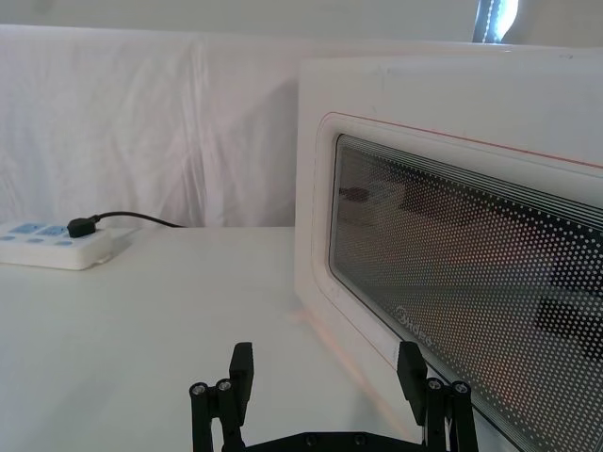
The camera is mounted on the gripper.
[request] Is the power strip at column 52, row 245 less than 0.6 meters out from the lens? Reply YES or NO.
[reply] YES
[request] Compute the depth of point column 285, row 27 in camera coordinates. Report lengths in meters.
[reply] Somewhere near 0.797 meters.
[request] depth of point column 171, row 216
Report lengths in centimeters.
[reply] Around 68.2 centimeters.
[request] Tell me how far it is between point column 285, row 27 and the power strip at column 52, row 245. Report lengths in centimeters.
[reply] Straight line: 62.2 centimeters.
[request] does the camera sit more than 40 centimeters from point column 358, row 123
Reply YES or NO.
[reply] NO
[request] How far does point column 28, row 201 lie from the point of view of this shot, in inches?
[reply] Somewhere near 25.3 inches.
